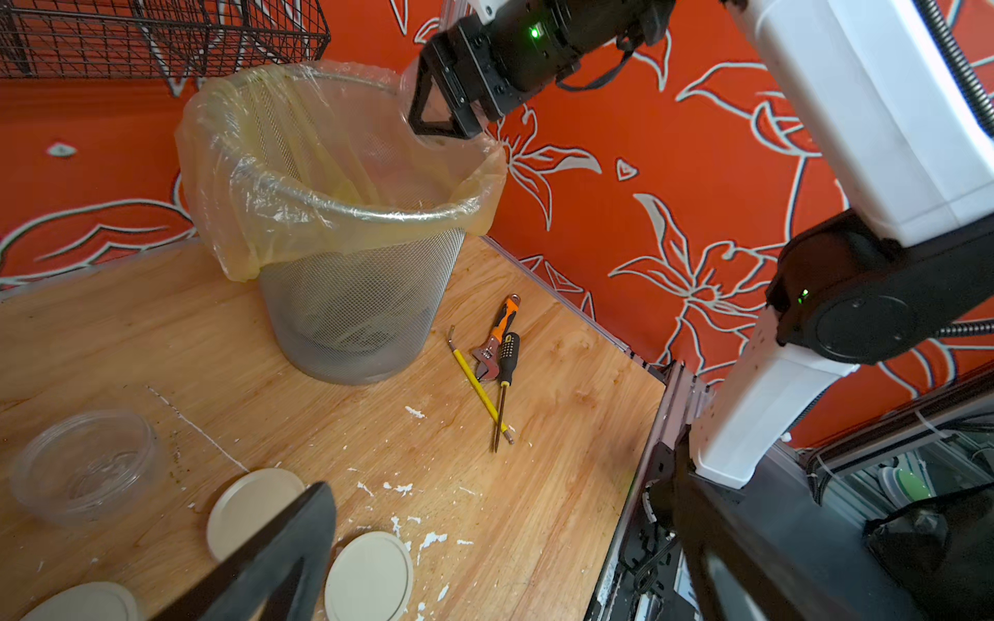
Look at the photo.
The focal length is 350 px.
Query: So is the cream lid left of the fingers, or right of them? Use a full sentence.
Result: To line up with the cream lid, the gripper must shift left.
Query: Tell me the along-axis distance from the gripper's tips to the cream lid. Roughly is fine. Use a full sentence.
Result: In the pointing direction, the distance still to close between the jaws and the cream lid is 16 centimeters.
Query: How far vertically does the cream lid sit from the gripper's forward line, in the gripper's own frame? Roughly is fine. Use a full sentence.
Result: In the tool frame, the up-or-down offset from the tool line to the cream lid is 23 centimeters down.
